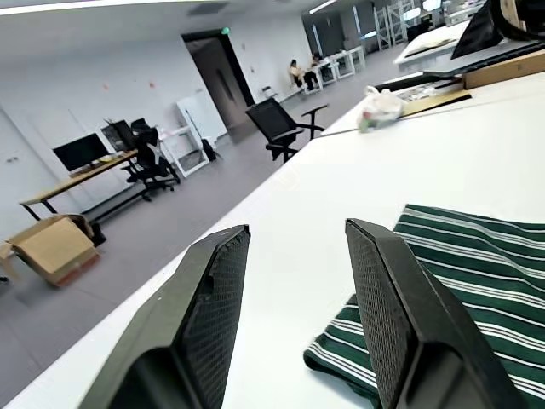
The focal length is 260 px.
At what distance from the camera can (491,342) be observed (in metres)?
0.20

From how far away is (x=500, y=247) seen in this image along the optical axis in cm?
27.2

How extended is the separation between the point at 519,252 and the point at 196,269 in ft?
1.07

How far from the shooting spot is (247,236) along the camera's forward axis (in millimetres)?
98

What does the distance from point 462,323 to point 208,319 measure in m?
0.06

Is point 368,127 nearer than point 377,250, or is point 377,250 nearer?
point 377,250

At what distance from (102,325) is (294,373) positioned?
38.0 centimetres

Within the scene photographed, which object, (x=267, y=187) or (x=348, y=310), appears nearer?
(x=348, y=310)

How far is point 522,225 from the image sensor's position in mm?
284

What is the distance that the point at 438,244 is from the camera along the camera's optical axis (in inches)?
11.68

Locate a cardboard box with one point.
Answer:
(53,246)

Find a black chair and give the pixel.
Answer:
(277, 126)

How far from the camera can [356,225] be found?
0.09 meters

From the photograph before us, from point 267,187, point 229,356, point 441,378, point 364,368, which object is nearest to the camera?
point 441,378

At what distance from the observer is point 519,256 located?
0.26 m

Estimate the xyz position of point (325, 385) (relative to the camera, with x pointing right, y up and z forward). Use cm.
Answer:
(3.7, -14.3, 22.2)

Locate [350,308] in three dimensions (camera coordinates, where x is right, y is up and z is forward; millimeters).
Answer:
(70, -92, 265)

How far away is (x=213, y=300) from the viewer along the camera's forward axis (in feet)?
0.21
